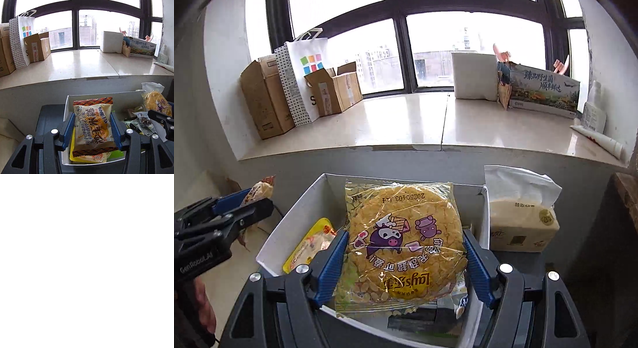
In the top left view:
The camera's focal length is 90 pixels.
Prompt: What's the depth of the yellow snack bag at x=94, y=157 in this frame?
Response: Close to 6.1 inches.

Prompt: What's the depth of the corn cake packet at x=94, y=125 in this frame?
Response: Close to 3.9 inches.

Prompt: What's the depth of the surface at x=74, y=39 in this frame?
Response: Close to 29.3 inches.

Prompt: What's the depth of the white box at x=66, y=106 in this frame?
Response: Close to 9.6 inches.

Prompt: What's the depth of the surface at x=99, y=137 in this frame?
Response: Close to 3.6 inches.

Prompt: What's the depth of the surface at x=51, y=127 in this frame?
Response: Close to 12.2 inches.

